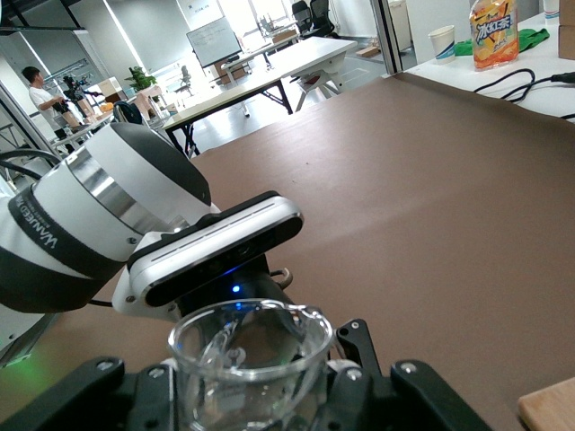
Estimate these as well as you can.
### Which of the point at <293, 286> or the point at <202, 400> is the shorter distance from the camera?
the point at <202, 400>

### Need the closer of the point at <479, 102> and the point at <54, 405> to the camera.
the point at <54, 405>

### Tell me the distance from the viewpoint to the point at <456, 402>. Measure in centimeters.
about 10.0 cm

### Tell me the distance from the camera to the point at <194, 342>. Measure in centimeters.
about 14.3 cm

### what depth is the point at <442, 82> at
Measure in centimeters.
about 90.5 cm

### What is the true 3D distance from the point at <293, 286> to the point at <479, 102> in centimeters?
about 56.4 cm

